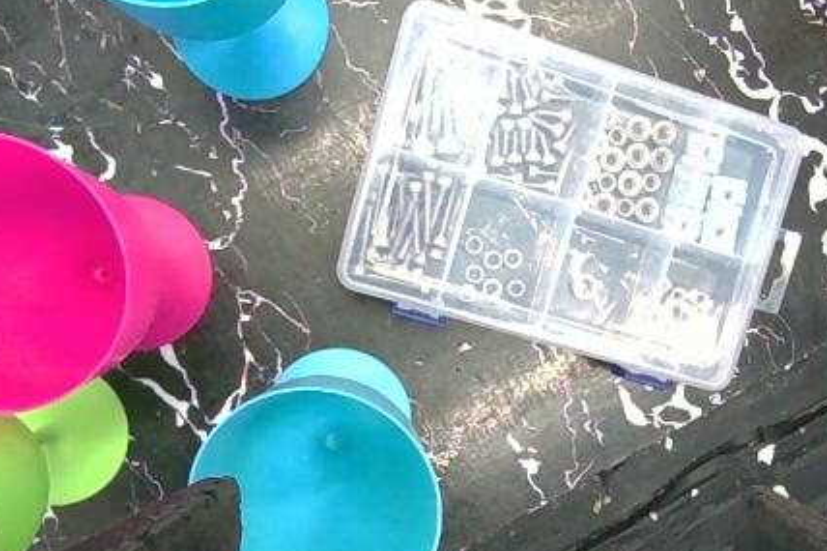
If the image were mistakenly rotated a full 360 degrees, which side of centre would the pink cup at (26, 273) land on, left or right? left
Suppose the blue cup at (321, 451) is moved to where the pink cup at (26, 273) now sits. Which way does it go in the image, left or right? left
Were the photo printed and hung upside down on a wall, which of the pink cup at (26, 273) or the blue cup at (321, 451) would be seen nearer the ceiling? the blue cup
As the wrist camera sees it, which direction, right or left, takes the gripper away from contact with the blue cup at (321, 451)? right
